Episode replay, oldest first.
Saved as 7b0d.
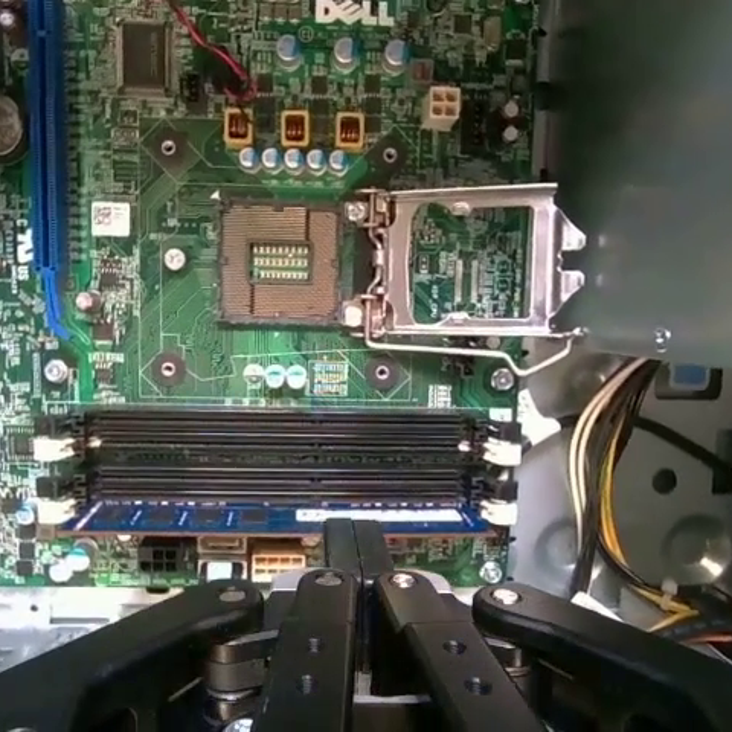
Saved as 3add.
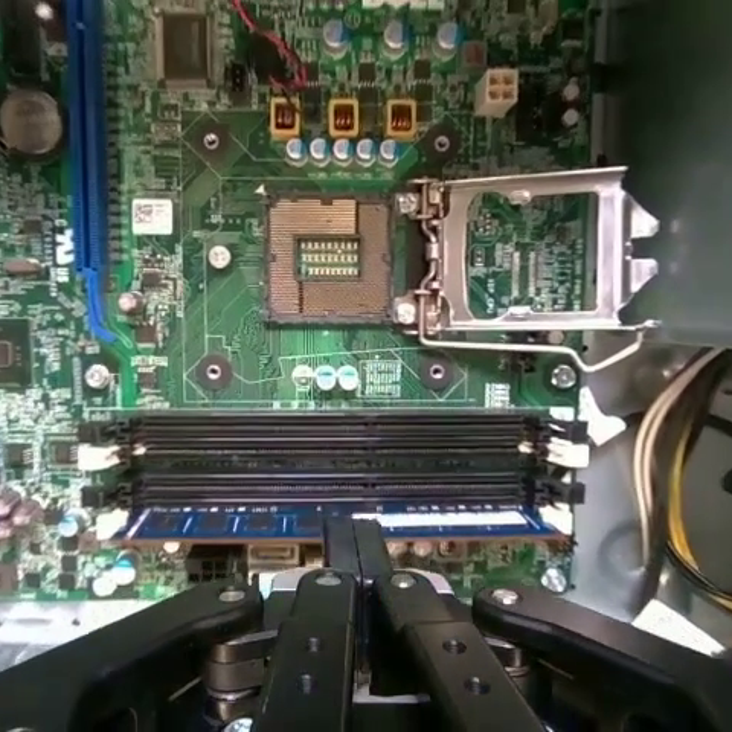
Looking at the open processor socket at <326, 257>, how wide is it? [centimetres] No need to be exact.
about 4 cm
